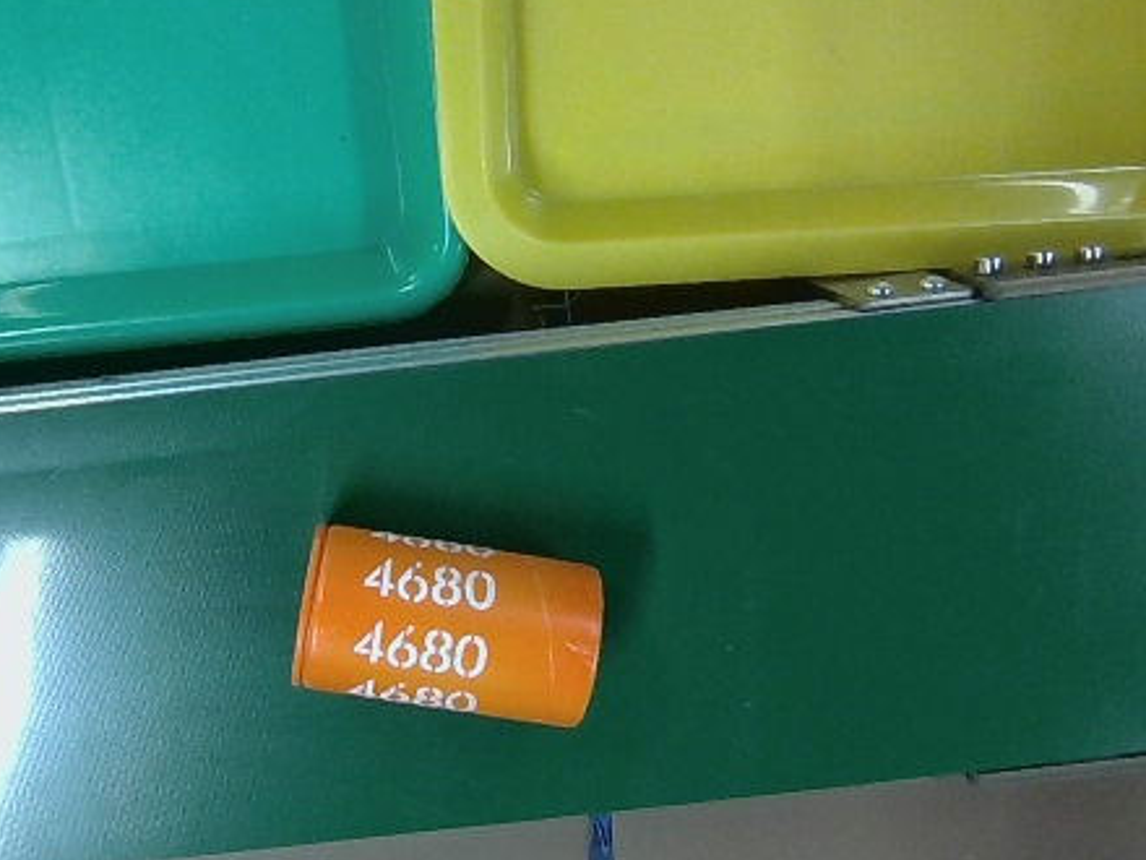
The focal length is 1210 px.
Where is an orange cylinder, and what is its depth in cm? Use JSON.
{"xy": [438, 624], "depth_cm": 32.7}
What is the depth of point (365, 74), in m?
0.37
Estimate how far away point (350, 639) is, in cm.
32.6
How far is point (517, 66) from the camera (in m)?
0.37
